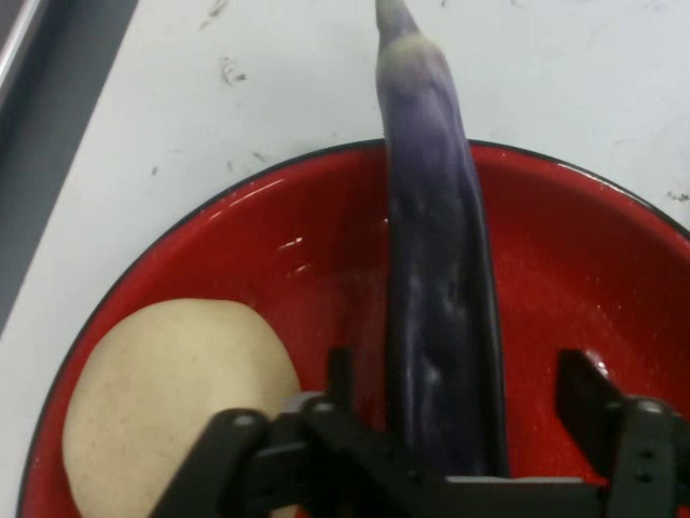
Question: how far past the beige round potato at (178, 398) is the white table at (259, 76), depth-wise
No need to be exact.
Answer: roughly 11 cm

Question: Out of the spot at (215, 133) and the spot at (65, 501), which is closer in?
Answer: the spot at (65, 501)

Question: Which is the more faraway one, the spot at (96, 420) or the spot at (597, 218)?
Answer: the spot at (597, 218)

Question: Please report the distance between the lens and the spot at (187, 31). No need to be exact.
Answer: roughly 30 cm

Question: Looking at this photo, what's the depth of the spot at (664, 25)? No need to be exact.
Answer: roughly 27 cm

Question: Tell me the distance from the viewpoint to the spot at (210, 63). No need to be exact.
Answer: roughly 30 cm

